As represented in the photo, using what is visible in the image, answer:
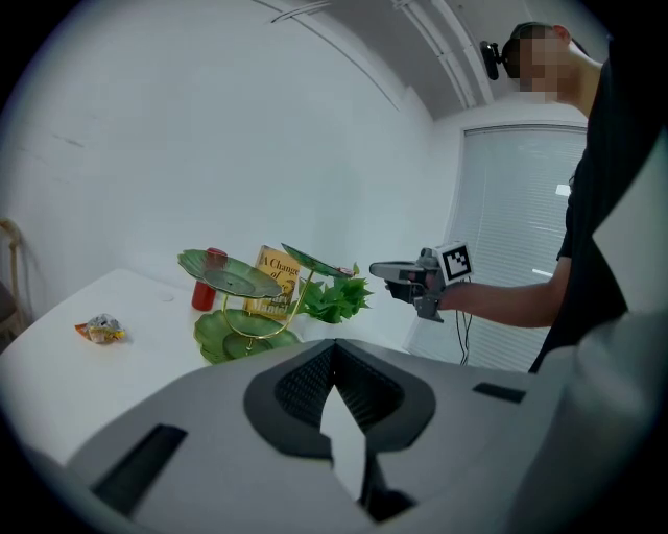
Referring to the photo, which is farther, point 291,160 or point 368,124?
point 368,124

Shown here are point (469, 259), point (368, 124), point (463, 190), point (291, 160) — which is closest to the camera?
point (469, 259)

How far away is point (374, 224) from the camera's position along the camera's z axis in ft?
2.654

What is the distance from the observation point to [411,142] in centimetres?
87.3

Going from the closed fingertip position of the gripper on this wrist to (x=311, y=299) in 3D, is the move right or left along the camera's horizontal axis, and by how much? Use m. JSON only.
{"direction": "left", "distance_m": 0.078}

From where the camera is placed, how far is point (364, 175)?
72.1 centimetres

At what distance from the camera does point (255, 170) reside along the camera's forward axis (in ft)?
1.534

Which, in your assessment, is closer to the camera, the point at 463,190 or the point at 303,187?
the point at 303,187

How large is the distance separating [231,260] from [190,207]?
271 millimetres

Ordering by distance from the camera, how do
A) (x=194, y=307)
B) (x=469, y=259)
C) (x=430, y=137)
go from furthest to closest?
(x=430, y=137) > (x=194, y=307) > (x=469, y=259)

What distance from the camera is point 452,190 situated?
2.647ft

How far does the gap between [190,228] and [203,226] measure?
0.042 metres

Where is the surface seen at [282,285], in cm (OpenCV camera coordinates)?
(-18.6, 7.6, 55.6)

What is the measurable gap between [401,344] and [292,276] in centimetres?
69.3

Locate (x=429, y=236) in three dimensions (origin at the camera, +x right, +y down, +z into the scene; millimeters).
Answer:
(578, -170, 856)

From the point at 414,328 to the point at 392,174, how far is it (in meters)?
0.883

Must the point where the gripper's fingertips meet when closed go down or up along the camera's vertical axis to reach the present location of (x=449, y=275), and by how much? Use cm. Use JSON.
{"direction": "up", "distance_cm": 3.3}

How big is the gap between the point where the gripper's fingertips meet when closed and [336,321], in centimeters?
39.0

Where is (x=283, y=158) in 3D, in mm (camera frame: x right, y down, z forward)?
(-186, -398, 508)

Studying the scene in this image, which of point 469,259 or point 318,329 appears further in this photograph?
point 318,329

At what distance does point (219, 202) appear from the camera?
1.409 ft

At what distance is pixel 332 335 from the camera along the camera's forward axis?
61.8cm

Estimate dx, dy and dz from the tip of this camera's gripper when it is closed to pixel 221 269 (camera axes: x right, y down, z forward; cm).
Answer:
(-24.4, -4.2, 18.3)

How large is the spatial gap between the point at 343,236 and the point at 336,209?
12.8 cm

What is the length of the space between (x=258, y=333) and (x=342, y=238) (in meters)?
0.519

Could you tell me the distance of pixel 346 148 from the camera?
0.636 metres

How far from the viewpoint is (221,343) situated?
0.900ft
